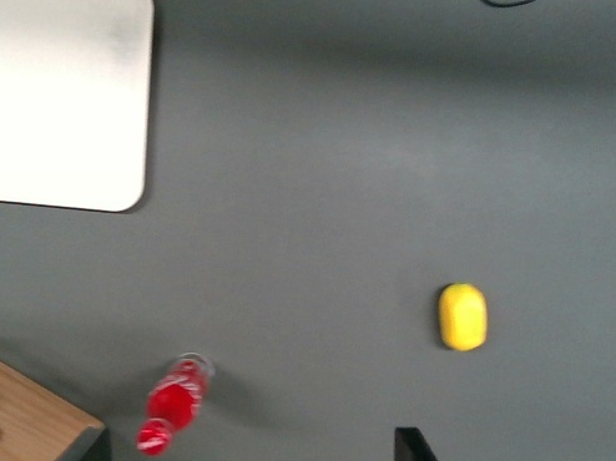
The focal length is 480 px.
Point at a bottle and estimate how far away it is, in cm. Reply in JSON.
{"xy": [176, 396], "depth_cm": 49.5}
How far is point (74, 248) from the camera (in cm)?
59.7
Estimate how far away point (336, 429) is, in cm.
62.8
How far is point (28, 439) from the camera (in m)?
0.52
